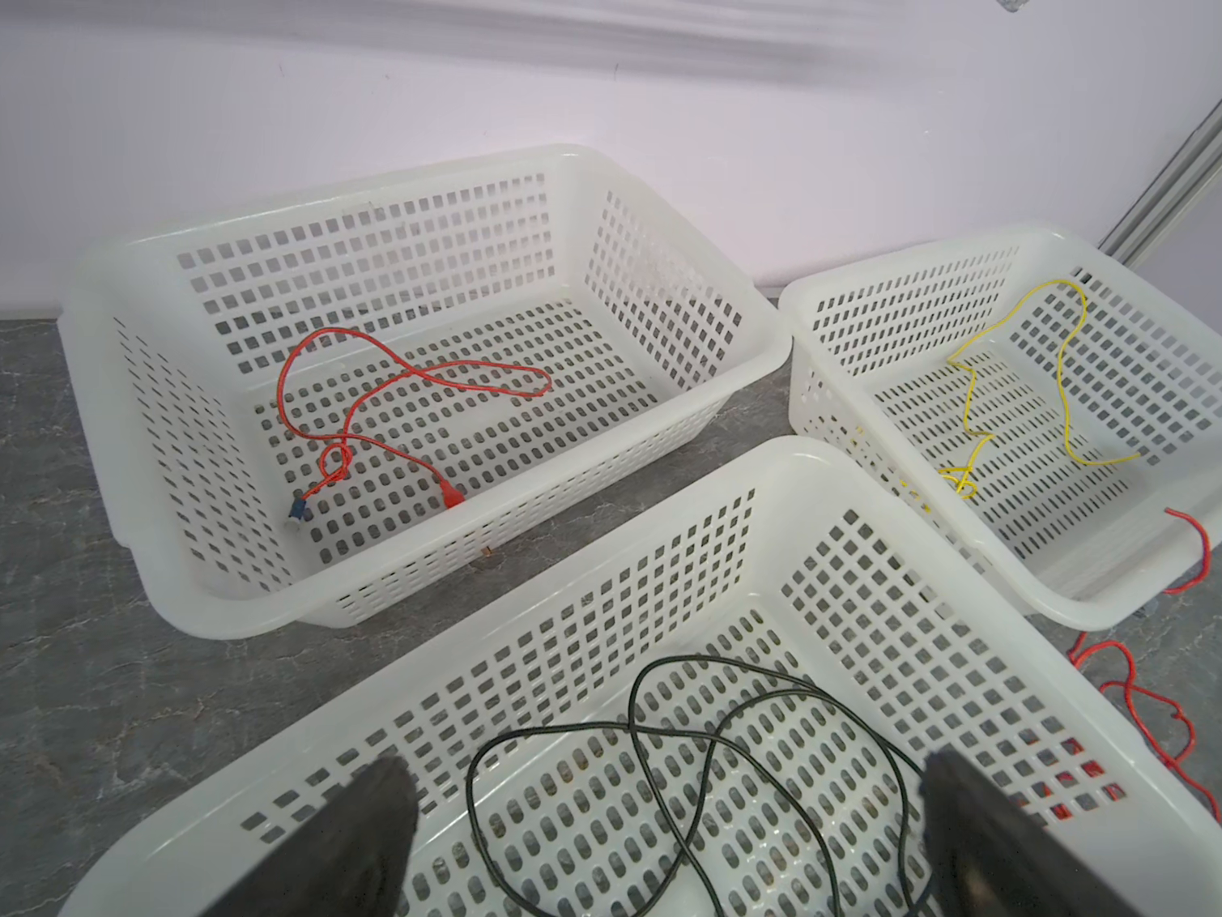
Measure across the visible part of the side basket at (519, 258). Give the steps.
Actual size: about 35.2 cm
Edges: (96, 472), (755, 289)
Apparent size = sqrt((755 - 96)^2 + (472 - 289)^2) = 684 px
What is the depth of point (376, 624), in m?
0.313
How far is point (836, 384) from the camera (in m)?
0.330
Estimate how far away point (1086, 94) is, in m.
0.513
